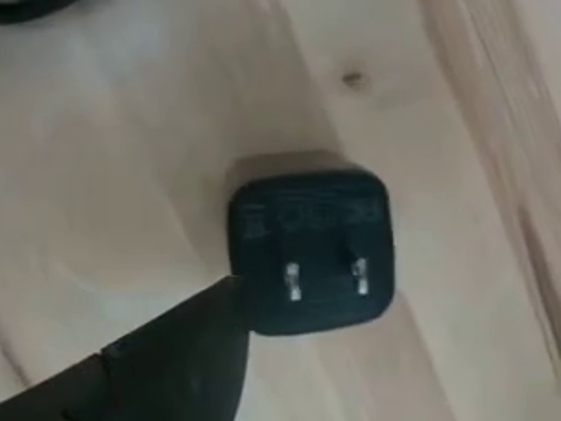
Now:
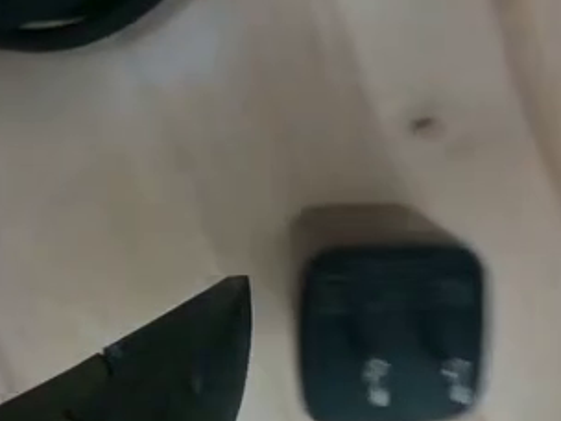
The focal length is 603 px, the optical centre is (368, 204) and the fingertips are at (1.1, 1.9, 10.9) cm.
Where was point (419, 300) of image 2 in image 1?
[332, 219]
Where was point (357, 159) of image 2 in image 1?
[289, 110]
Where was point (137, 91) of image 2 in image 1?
[90, 56]
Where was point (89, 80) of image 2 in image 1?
[46, 47]
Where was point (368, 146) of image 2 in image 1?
[301, 96]
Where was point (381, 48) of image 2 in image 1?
[311, 11]
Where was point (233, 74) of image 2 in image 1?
[178, 40]
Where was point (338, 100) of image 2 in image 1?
[274, 58]
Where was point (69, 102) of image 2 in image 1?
[29, 68]
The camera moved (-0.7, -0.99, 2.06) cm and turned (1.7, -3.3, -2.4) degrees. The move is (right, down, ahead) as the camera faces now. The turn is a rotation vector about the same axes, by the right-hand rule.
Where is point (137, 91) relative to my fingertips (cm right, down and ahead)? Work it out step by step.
Match in image 1: (90, 56)
Lens distortion: small
Without the rotation = (90, 56) rotated by (-1.7, 3.3, 2.4) degrees = (139, 68)
Disparity in y = 68 - 91 = -23 px
Pixels from centre = 68 - 204 = -136 px
Depth = (focal length · move down - pixels from centre · move ahead) / disparity = (603 · (-0.99) - (-136) · 2.06) / (-23) = (-596.97 - (-280.16)) / (-23) = -316.81 / (-23) = 13.8 cm
Right of the camera = (x - centre x) · depth / focal length = (137 - 368) · 13.8 / 603 = -5.3 cm
Down from the camera = (y - centre y) · depth / focal length = (91 - 204) · 13.8 / 603 = -2.6 cm
Offset = (right, down, depth) - fingertips = (-5.3, -2.6, 13.8) - (1.1, 1.9, 10.9) = (-6.4, -4.5, 2.9) cm
Would closing now pinch that exact spot? no
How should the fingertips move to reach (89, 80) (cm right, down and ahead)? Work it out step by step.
Match in image 1: (46, 47)
Lens distortion: small
Without the rotation = (46, 47) rotated by (-1.7, 3.3, 2.4) degrees = (98, 58)
Disparity in y = 58 - 80 = -22 px
Pixels from centre = 58 - 204 = -146 px
Depth = (focal length · move down - pixels from centre · move ahead) / disparity = (603 · (-0.99) - (-146) · 2.06) / (-22) = (-596.97 - (-300.76)) / (-22) = -296.21 / (-22) = 13.5 cm
Right of the camera = (x - centre x) · depth / focal length = (89 - 368) · 13.5 / 603 = -6.2 cm
Down from the camera = (y - centre y) · depth / focal length = (80 - 204) · 13.5 / 603 = -2.8 cm
Offset = (right, down, depth) - fingertips = (-6.2, -2.8, 13.5) - (1.1, 1.9, 10.9) = (-7.3, -4.7, 2.6) cm
Would closing now pinch that exact spot? no
